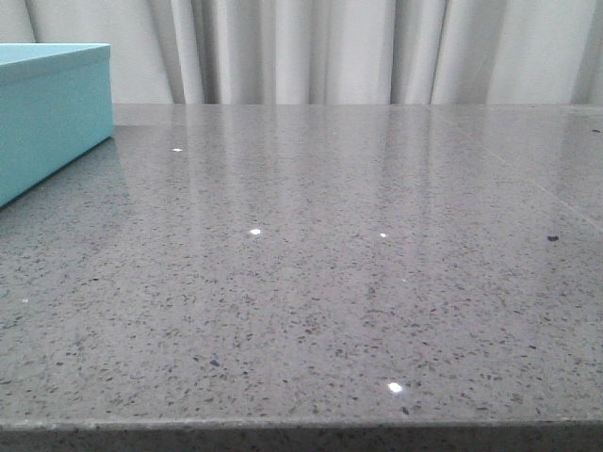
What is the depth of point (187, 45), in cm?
72.4
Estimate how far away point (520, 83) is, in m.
0.777
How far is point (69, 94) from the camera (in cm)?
43.2
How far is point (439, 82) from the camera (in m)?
0.743
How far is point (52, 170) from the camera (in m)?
0.409
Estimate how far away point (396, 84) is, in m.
0.777
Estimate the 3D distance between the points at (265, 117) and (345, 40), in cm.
21.1
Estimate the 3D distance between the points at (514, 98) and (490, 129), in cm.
6.6
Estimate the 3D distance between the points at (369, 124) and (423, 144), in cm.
9.8
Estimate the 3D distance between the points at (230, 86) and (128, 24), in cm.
17.3
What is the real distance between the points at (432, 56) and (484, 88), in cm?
13.7
